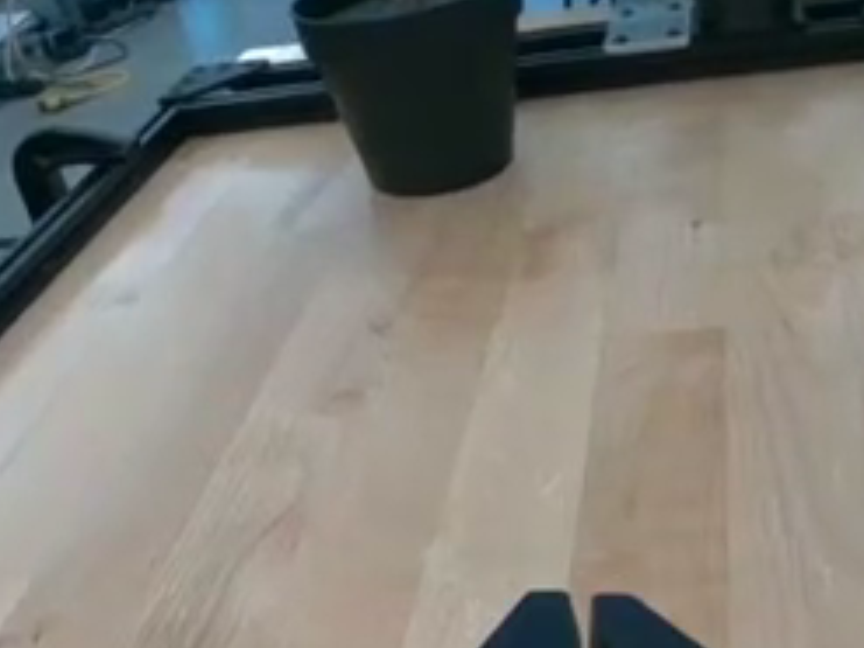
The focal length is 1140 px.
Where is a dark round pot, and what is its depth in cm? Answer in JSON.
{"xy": [418, 64], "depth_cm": 55.0}
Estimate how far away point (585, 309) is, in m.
0.476
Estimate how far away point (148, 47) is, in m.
3.927
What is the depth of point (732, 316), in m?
0.453
